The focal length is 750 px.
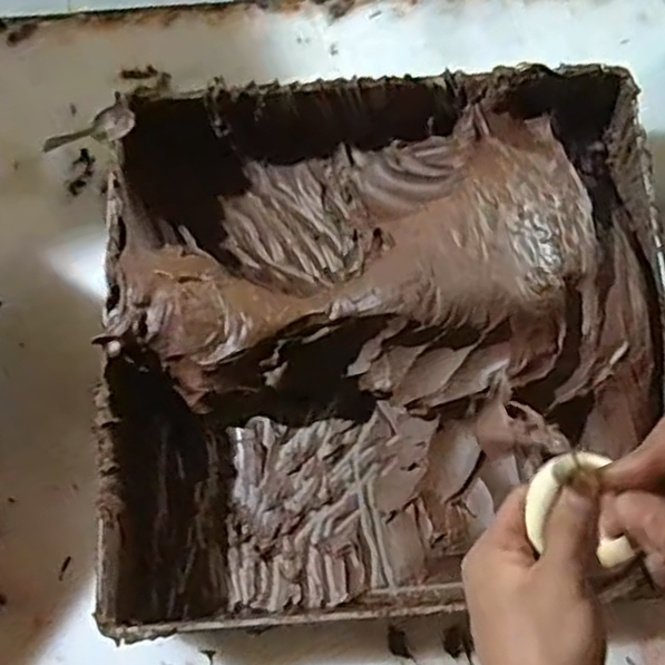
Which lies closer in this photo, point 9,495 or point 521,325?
point 521,325

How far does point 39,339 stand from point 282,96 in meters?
0.280

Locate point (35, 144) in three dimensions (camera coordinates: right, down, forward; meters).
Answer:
(-0.258, -0.164, 0.709)

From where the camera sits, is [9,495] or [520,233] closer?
[520,233]

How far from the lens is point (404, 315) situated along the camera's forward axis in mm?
521

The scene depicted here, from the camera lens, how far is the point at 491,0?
719mm

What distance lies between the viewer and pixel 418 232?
0.546 meters

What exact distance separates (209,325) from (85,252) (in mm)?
185

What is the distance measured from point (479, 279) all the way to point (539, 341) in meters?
0.062

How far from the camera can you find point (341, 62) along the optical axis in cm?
71.0

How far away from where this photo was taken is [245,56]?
726 mm

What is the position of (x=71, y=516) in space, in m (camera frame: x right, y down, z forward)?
(-0.195, 0.143, 0.590)

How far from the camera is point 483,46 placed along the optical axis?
69.4cm

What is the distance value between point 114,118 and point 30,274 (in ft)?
0.499

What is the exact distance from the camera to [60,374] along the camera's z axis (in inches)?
24.92

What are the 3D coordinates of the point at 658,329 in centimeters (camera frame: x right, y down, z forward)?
(24.4, -0.2, 53.2)

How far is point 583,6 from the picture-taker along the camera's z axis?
0.719 meters

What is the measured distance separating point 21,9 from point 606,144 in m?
1.769

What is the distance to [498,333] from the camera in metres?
0.532

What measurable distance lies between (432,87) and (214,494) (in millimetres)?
361
